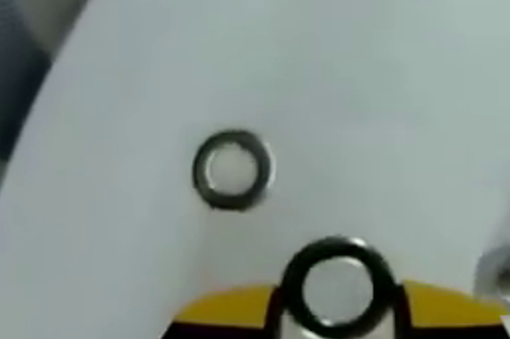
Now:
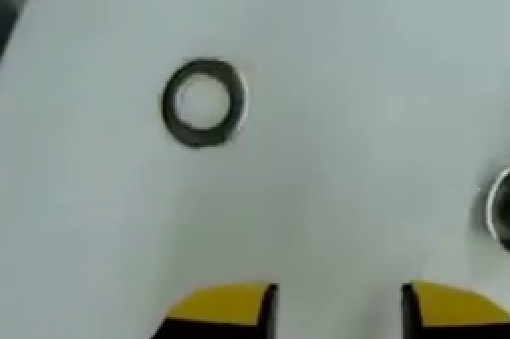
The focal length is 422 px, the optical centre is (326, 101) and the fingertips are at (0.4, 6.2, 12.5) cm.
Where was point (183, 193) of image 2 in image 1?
[207, 249]
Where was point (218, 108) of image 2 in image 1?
[245, 177]
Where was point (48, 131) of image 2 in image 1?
[78, 181]
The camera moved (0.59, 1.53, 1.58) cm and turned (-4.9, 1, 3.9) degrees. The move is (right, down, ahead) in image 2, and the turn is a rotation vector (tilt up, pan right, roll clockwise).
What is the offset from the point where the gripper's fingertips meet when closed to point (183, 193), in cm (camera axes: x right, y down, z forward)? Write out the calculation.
Same point in image 1: (207, 249)
Lens distortion: large, but it has little effect on this depth
With the camera's turn undone = (207, 249) rotated by (4.9, -1, -3.9) degrees = (211, 218)
Disparity in x = 211 − 183 = 28 px
Pixels from centre = 211 − 326 = -115 px
Depth = (focal length × move right − pixels from centre × move ahead) / disparity = (422 × 0.59 − (-115) × 1.58) / 28 = (248.98 − (-181.7)) / 28 = 430.68 / 28 = 15.4 cm
Right of the camera ≈ -5.5 cm
Down from the camera ≈ 3.5 cm
Offset = (right, down, depth) − fingertips = (-5.5, 3.5, 15.4) − (0.4, 6.2, 12.5) = (-5.9, -2.7, 2.9) cm
Between the fingers? no
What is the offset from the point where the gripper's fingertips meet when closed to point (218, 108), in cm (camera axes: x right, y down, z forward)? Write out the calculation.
Same point in image 1: (245, 177)
Lens distortion: small
With the camera's turn undone = (245, 177) rotated by (4.9, -1, -3.9) degrees = (242, 146)
Disparity in y = 146 − 108 = 38 px
Pixels from centre = 146 − 101 = 45 px
Depth = (focal length × move down − pixels from centre × move ahead) / disparity = (422 × 1.53 − 45 × 1.58) / 38 = (645.66 − 71.1) / 38 = 574.56 / 38 = 15.1 cm
Right of the camera = (x − centre x) × depth / focal length = (218 − 326) × 15.1 / 422 = -3.9 cm
Down from the camera = (y − centre y) × depth / focal length = (108 − 101) × 15.1 / 422 = 0.3 cm
Offset = (right, down, depth) − fingertips = (-3.9, 0.3, 15.1) − (0.4, 6.2, 12.5) = (-4.3, -5.9, 2.6) cm
Between the fingers? no
